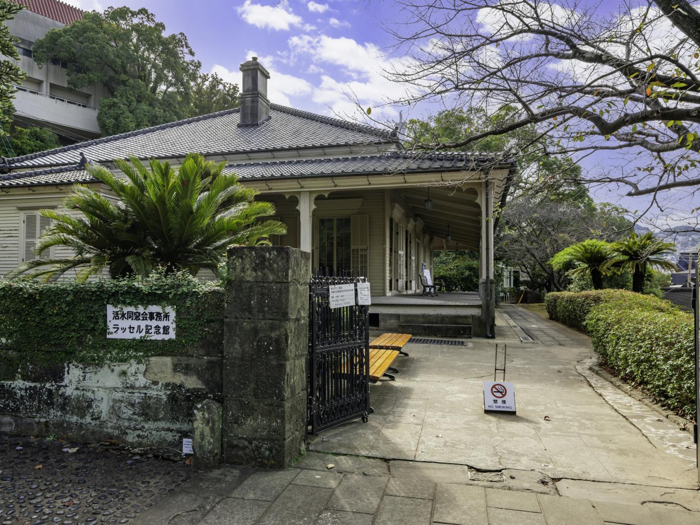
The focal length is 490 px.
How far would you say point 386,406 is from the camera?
226 inches

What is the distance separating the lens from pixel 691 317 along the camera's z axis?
636 cm

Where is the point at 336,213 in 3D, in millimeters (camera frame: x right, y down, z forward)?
(-436, -1505, 15111)

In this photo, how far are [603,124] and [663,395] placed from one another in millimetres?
3307

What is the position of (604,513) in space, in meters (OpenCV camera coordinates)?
(1.66, 1.63, 3.25)

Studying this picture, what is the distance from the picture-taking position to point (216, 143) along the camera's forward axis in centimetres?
1841

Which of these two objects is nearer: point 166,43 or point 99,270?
point 99,270

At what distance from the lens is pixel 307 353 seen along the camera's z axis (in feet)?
14.6

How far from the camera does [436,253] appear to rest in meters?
41.1

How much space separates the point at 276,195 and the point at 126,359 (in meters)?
12.0

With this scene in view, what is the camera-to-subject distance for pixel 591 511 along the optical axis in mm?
3270

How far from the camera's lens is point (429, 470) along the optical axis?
3.93 meters

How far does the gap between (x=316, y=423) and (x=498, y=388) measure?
85.3 inches

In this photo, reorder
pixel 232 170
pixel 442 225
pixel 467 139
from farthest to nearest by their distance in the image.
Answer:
pixel 442 225 > pixel 232 170 > pixel 467 139

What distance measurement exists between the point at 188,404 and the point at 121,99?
33.7 meters

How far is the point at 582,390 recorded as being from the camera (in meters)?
6.79

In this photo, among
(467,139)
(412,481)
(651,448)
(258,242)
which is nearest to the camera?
(412,481)

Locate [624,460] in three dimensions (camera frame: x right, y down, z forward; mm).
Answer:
(2304, 1664, 4187)

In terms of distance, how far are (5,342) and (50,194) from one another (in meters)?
10.6

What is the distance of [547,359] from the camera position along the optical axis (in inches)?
364

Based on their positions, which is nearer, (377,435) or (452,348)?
(377,435)

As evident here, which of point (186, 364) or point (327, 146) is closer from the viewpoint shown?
point (186, 364)

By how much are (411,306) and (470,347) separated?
8.67ft
